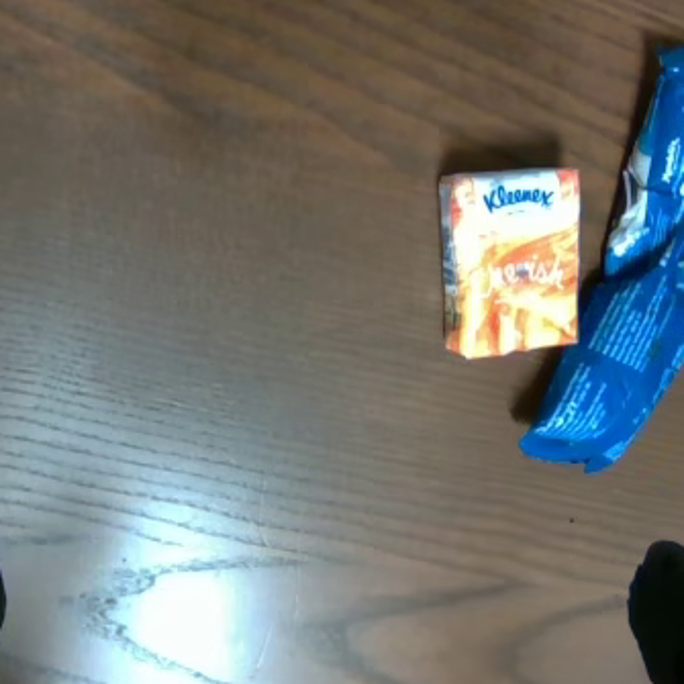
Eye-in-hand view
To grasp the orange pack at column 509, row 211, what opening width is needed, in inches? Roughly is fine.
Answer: 2 inches.
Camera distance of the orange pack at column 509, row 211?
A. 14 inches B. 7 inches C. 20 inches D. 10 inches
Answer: D.
